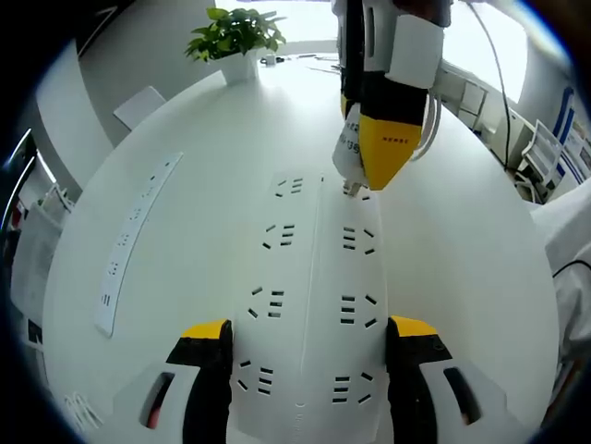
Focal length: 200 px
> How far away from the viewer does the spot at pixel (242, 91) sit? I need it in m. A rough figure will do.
0.44 m.
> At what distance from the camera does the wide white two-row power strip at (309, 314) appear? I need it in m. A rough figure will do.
0.09 m.
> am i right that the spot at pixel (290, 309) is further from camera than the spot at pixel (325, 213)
No.
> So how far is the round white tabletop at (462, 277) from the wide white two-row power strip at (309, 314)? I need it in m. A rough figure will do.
0.14 m.
